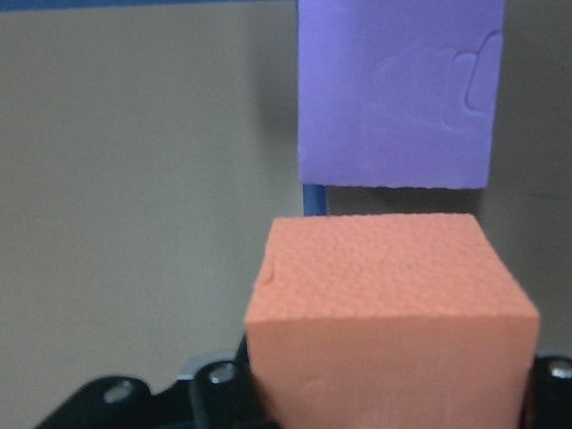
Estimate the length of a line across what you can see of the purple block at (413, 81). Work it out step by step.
Real span ≈ 5.7 cm
Edge pixels: (299, 81), (497, 81)
Span in the image = 497 - 299 = 198 px
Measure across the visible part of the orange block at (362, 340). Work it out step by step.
Real span ≈ 5.7 cm
Edge pixels: (248, 340), (535, 340)
Span in the image = 535 - 248 = 287 px
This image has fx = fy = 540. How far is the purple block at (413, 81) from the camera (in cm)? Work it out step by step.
Depth = focal length × real span / span in the image = 540 × 5.7 / 198 = 15.5 cm
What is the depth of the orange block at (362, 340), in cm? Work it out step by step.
Depth = focal length × real span / span in the image = 540 × 5.7 / 287 = 10.7 cm
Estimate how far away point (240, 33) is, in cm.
21.7
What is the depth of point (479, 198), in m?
0.225
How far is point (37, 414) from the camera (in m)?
0.275
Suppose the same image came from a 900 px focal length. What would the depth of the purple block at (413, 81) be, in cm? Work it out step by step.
Depth = focal length × real span / span in the image = 900 × 5.7 / 198 = 25.9 cm
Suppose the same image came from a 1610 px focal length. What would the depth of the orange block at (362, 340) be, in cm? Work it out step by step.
Depth = focal length × real span / span in the image = 1610 × 5.7 / 287 = 32.0 cm
